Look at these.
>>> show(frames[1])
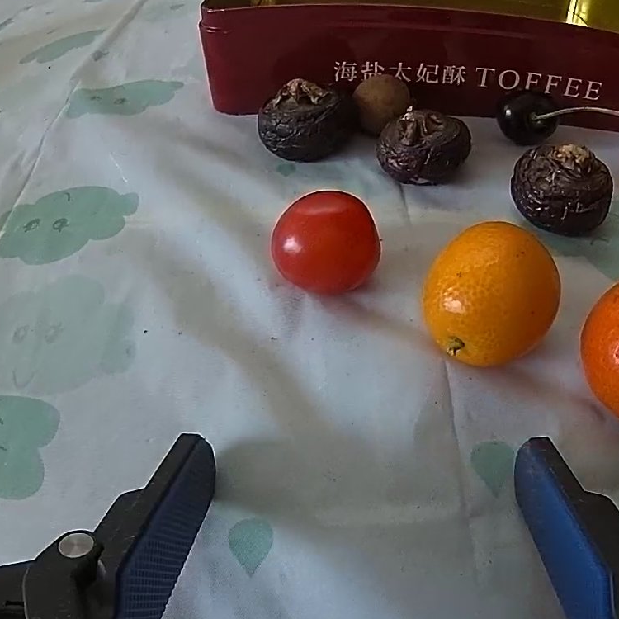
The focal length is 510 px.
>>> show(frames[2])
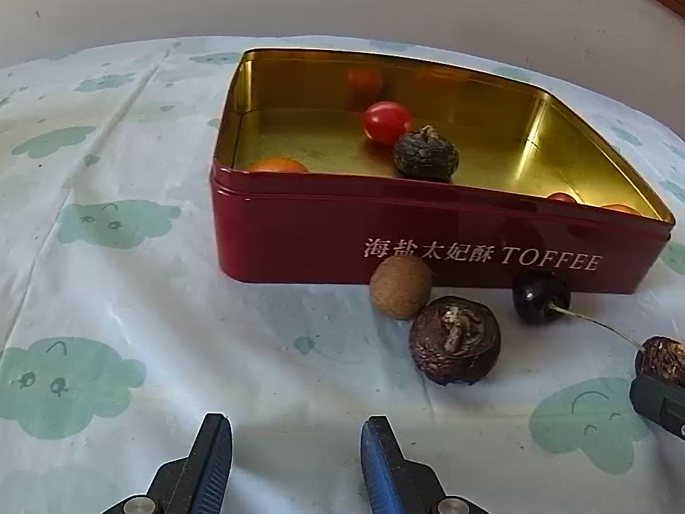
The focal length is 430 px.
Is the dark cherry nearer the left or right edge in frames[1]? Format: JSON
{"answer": "right"}
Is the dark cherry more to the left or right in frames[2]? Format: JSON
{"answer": "right"}
